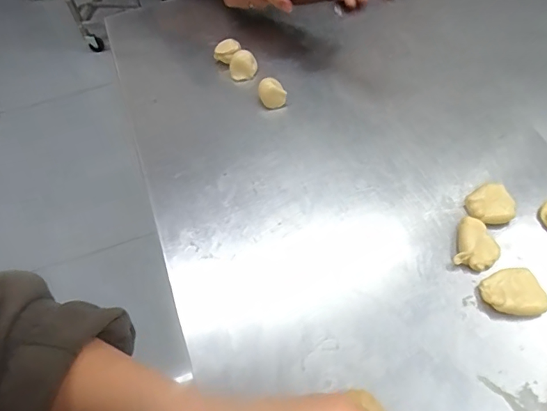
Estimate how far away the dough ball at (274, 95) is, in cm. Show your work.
Endpoints: (271, 77), (271, 109)
Real size ≈ 4.1 cm
Apparent size = 109 - 77 = 32 px
Focal length ≈ 450 px
Depth = focal length · real size / apparent size = 450 · 4.1 / 32 = 57.7 cm
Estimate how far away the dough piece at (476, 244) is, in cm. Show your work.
Endpoints: (475, 218), (476, 272)
Real size ≈ 5.2 cm
Apparent size = √((476 - 475)² + (272 - 218)²) = 54 px
Depth = focal length · real size / apparent size = 450 · 5.2 / 54 = 43.3 cm
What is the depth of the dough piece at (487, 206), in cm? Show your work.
Endpoints: (464, 204), (515, 204)
Real size ≈ 5.2 cm
Apparent size = 515 - 464 = 51 px
Depth = focal length · real size / apparent size = 450 · 5.2 / 51 = 45.9 cm
